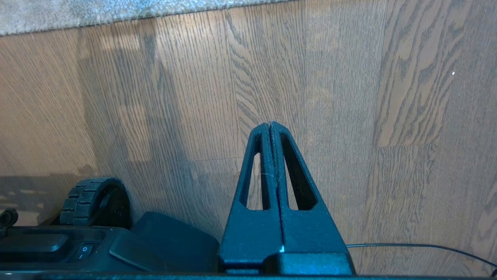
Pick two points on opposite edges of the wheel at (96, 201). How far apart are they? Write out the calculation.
Real span ≈ 13.0 cm
Endpoints: (65, 200), (129, 203)
Span in pixels = √((129 - 65)² + (203 - 200)²) = 64 px
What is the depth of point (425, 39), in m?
0.401
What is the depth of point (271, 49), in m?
0.419
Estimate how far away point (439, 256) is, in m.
0.595
